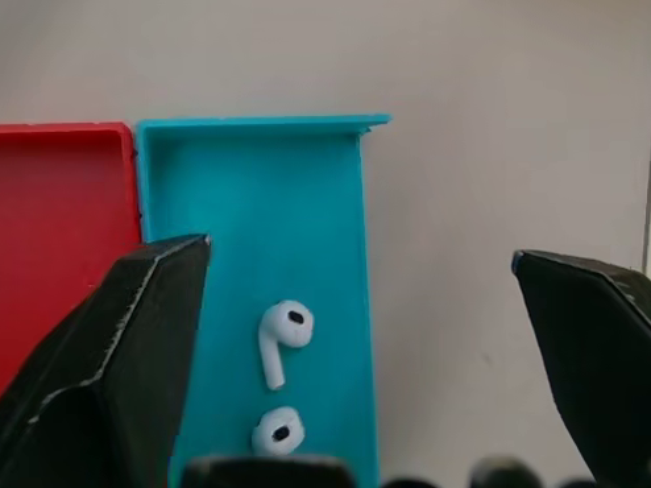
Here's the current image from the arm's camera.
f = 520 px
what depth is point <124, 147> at The distance between the lens and point <124, 147> is 14.2 centimeters.
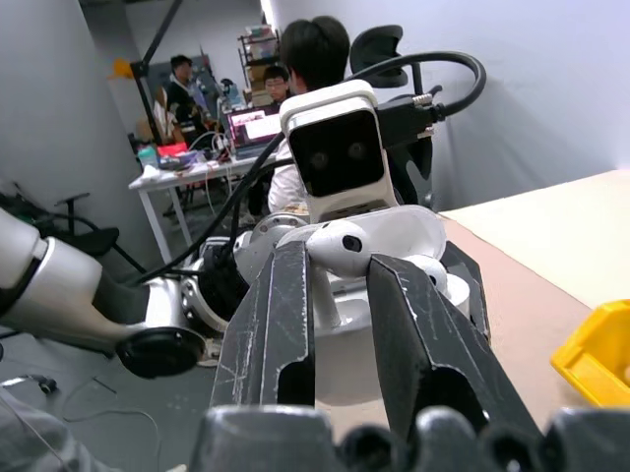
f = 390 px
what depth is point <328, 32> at The distance between the lens and point <328, 32> is 107.2 centimeters.
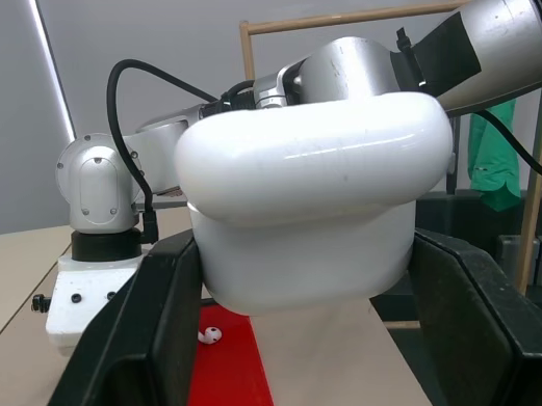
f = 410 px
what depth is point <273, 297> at The distance between the lens and point <273, 297> is 9.3 centimeters.
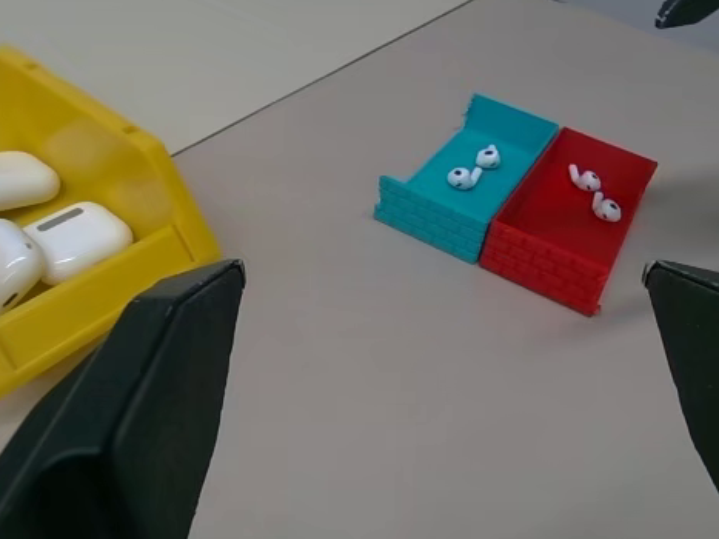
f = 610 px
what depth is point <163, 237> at The distance between the lens and point <163, 237> is 29.1 centimeters.
